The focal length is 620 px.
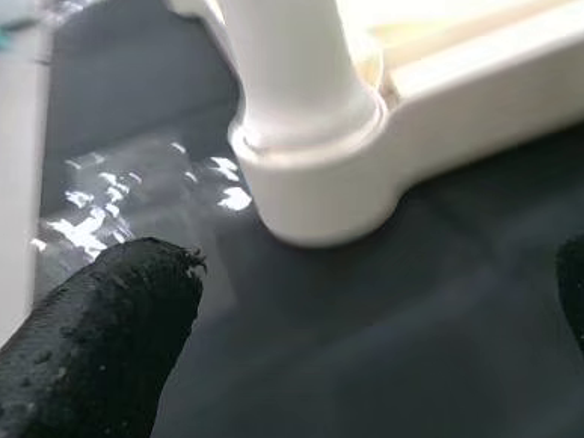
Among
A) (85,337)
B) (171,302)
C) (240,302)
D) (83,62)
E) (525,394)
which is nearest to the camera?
(85,337)

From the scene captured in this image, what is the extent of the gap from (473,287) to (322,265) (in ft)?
0.156

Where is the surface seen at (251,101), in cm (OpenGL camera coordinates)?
(-1.2, 3.5, -18.4)

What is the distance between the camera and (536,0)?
0.761 ft

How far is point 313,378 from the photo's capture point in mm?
161

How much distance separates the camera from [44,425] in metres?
0.062

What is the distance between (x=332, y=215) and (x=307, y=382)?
0.057 metres

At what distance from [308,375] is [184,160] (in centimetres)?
14.1

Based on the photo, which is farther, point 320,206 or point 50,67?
point 50,67

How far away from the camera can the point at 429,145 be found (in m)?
0.210

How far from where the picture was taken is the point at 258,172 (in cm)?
18.5

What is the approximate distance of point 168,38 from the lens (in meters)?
0.441

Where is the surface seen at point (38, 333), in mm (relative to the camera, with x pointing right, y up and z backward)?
(-28, -13, -70)

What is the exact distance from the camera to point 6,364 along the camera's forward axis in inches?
2.61

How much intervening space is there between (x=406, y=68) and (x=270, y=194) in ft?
0.235

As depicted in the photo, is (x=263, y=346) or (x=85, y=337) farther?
(x=263, y=346)

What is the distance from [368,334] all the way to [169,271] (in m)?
0.089

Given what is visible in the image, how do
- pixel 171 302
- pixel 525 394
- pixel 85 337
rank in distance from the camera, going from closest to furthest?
pixel 85 337 < pixel 171 302 < pixel 525 394

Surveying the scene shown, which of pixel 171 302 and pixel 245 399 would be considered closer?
pixel 171 302

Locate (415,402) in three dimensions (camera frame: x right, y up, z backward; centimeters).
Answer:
(3.0, -4.4, -14.9)

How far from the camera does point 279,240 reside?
0.210 metres

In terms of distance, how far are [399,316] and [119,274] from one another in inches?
4.17

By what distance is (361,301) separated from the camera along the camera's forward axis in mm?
179
